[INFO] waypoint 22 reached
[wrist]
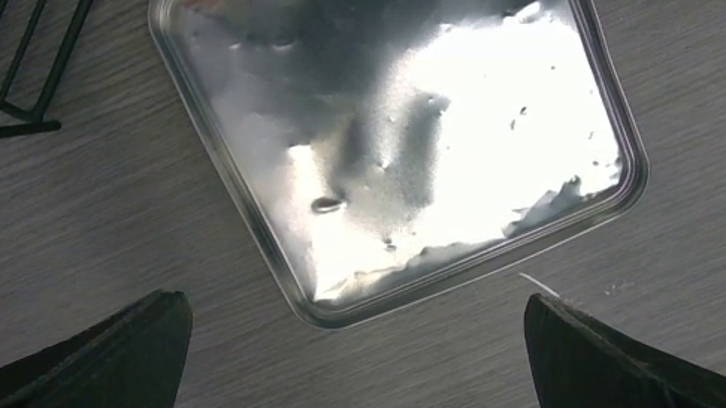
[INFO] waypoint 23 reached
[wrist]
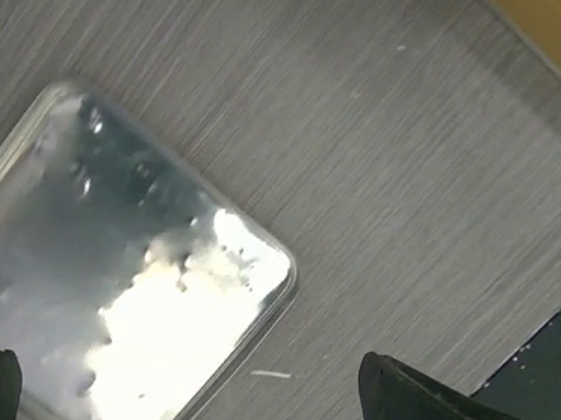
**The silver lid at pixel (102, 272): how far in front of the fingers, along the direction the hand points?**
6.1 inches.

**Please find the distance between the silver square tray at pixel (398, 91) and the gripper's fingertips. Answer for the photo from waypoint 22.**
6.0 inches.

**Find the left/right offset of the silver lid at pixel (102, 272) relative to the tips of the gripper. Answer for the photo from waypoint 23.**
2.2 inches left.

